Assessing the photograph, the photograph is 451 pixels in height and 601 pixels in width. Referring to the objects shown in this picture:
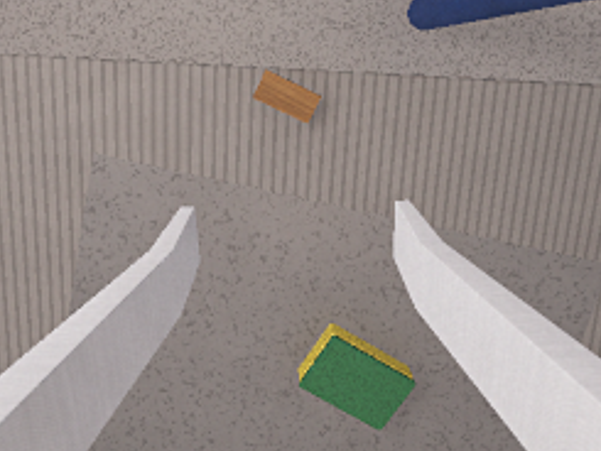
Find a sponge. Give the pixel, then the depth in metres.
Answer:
(356,376), 0.473 metres

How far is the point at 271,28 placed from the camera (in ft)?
3.511

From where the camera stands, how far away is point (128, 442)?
52.4 cm

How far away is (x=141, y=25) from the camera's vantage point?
1.055 m

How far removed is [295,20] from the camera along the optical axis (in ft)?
3.497

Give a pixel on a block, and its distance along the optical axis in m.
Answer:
(288,96), 0.382 m

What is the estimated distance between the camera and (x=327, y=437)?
53.2 cm
